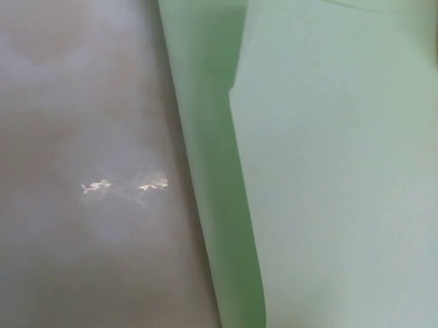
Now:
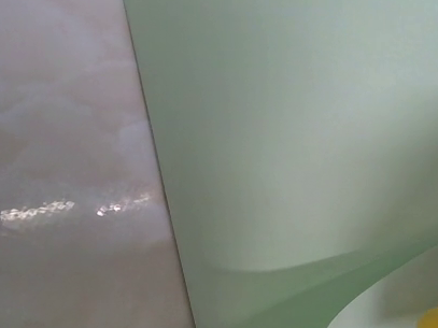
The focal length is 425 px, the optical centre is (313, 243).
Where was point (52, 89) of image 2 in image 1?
out of view
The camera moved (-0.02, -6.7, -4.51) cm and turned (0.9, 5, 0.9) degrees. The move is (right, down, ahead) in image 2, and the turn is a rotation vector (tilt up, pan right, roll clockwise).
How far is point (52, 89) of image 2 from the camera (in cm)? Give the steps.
In image 1: out of view, so can't triangulate
Depth by eye ≈ 8.7 cm
